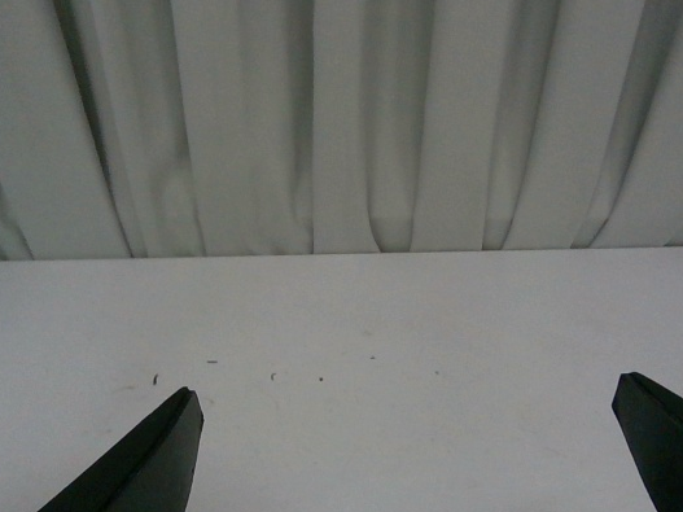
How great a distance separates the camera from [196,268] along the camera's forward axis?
698 millimetres

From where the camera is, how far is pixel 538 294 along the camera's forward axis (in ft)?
2.09

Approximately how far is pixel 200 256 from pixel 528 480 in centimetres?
47.3

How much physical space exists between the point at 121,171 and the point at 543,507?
55.0 centimetres

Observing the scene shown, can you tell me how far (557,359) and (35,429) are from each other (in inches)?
19.16

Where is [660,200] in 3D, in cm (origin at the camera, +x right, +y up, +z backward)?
(38.7, 6.8, -62.3)

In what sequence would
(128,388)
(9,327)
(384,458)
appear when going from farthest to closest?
(9,327) > (128,388) > (384,458)

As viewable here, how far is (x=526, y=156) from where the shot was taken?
605 mm

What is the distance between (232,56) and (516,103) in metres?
0.31

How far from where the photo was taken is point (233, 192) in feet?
1.99

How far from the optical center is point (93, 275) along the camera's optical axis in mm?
686

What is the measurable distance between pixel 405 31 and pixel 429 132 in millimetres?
107

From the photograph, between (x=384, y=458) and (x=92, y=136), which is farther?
(x=92, y=136)

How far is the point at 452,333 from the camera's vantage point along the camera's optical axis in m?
0.56

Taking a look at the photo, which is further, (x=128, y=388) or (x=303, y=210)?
(x=303, y=210)

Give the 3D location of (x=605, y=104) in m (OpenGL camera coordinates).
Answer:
(0.286, 0.164, -0.559)

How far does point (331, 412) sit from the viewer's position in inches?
17.57

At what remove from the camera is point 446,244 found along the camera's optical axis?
64.1cm

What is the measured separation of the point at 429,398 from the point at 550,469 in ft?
0.37

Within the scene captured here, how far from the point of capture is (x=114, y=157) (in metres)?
0.60

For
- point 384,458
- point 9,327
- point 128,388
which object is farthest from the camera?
point 9,327

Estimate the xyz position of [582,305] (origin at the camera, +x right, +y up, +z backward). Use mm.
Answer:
(290, -60, -616)
